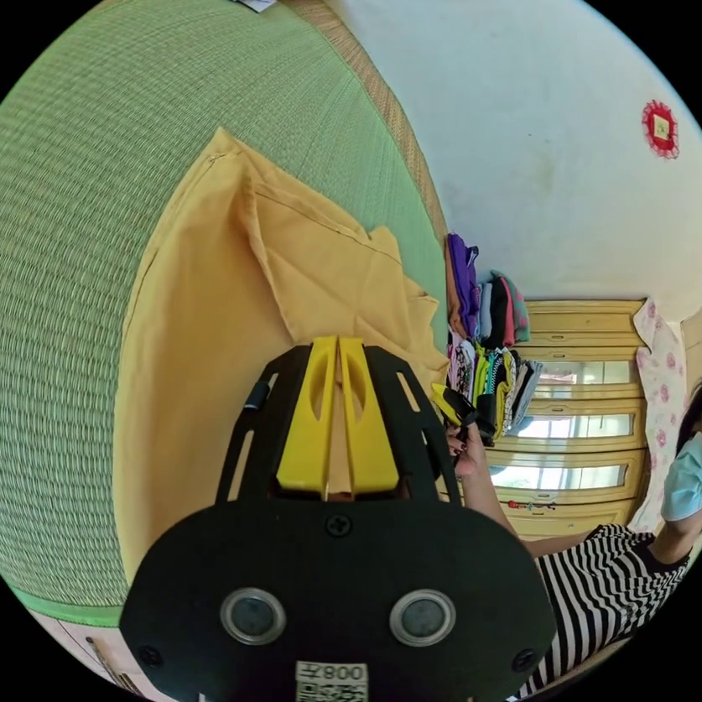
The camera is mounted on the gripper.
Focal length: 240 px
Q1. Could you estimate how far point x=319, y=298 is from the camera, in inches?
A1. 9.3

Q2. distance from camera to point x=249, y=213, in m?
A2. 0.148

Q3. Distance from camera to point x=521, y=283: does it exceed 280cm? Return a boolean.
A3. false

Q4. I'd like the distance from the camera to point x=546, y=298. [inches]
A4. 70.3

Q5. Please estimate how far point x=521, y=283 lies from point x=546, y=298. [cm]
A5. 43.5

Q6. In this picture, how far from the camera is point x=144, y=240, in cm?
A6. 10.7

